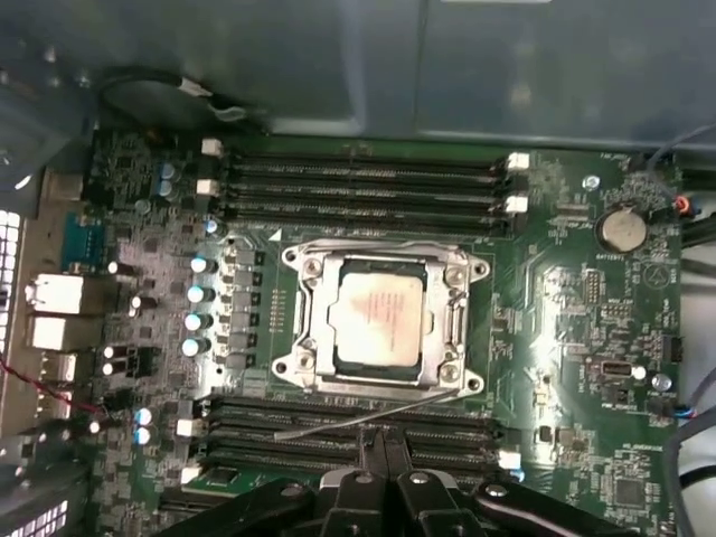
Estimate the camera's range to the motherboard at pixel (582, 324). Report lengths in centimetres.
21.3
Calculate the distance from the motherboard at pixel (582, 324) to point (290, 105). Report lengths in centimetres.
17.4
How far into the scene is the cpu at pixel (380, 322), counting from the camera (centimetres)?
21.1
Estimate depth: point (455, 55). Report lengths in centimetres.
15.2
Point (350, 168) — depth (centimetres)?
22.4
